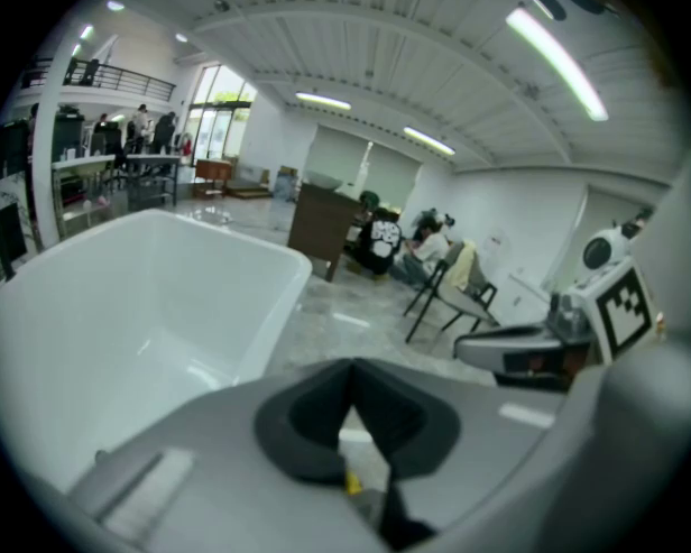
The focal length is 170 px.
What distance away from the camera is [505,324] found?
1583 mm

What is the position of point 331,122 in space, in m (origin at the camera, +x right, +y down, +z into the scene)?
(-0.443, -4.551, 3.974)

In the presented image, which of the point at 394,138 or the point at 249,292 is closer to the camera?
the point at 249,292

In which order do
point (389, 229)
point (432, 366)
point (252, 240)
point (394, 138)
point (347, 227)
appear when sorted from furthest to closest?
point (394, 138)
point (389, 229)
point (347, 227)
point (432, 366)
point (252, 240)

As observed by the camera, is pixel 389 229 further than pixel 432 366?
Yes

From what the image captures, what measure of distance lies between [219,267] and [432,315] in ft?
5.955

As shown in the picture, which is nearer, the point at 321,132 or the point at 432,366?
the point at 432,366

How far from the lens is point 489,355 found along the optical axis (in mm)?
105

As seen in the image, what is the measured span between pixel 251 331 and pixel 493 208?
431.7 cm

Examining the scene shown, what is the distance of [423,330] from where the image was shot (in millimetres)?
1358

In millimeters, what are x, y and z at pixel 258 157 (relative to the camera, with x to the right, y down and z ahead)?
(-2787, -3786, 4408)

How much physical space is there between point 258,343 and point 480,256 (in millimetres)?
3465

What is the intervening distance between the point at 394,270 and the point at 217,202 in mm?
3386

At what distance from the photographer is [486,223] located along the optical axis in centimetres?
281.4

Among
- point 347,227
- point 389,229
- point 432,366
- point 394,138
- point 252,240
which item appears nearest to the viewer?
point 252,240

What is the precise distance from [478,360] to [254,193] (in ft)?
16.316

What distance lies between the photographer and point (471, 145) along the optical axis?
2.487 meters

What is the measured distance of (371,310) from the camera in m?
1.379

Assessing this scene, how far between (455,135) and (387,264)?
11.051 ft

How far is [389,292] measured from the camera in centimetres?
176.6

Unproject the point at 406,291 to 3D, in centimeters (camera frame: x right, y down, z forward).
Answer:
(72.3, 17.4, 192.5)

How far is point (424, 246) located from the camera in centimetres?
176.6

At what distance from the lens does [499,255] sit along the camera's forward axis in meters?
2.278
